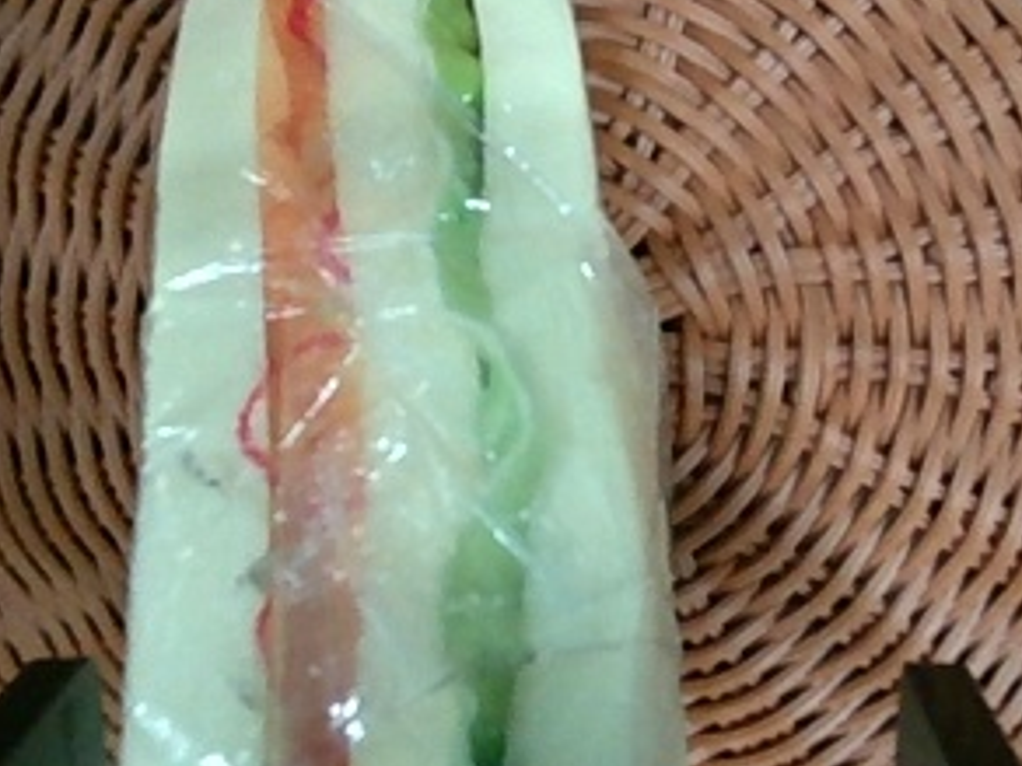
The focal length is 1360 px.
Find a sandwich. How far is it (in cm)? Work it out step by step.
Pixel: (400, 550)
Edges: (141, 465), (663, 465)
Span in the image = 663 − 141 = 522 px
Actual span ≈ 5.3 cm
Depth = focal length × actual span ÷ span in the image = 1360 × 5.3 ÷ 522 = 13.8 cm
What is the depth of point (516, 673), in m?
0.126
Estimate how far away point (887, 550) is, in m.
0.203
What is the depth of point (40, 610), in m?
0.220
